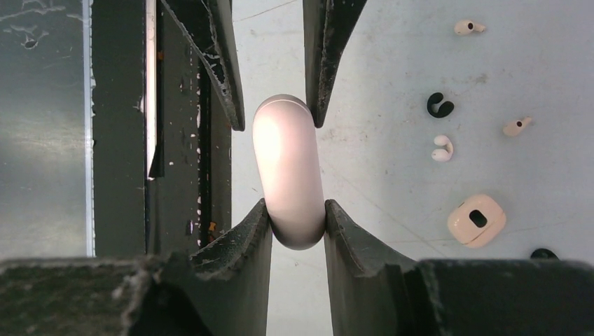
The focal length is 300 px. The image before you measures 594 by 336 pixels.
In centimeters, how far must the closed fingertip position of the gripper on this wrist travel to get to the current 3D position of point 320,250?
19.3

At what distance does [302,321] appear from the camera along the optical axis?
0.330 metres

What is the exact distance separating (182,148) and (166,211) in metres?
0.071

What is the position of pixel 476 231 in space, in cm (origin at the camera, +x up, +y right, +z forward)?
(-6.3, 17.6, 29.7)

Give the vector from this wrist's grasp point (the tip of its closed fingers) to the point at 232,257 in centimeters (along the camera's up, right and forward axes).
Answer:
(-0.5, -1.7, -7.0)

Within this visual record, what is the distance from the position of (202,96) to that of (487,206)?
12.46 inches

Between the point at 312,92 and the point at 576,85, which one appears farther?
the point at 576,85

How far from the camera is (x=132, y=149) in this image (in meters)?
0.326

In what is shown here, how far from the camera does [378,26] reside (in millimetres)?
318

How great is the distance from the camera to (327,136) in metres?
0.323

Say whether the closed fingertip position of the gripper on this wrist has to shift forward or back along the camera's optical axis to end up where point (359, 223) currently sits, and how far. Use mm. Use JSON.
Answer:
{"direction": "forward", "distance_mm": 176}

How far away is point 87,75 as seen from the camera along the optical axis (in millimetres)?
326

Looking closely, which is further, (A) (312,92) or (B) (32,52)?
(B) (32,52)

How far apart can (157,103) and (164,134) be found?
35 mm

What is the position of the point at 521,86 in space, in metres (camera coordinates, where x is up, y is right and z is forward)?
(0.086, 0.234, 0.315)

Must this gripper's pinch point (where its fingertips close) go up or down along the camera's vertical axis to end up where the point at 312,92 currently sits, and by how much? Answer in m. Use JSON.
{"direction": "up", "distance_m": 0.048}

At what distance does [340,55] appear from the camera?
104 mm

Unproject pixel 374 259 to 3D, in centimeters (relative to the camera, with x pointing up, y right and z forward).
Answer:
(-2.3, 1.9, 7.6)

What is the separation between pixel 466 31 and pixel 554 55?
0.099 meters

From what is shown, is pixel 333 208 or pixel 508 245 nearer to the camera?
pixel 333 208

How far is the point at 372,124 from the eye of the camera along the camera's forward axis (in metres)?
0.321

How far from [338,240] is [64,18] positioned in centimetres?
40.0

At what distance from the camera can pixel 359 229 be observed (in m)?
0.101

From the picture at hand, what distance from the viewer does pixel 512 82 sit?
31.5 centimetres

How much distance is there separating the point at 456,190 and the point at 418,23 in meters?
0.182
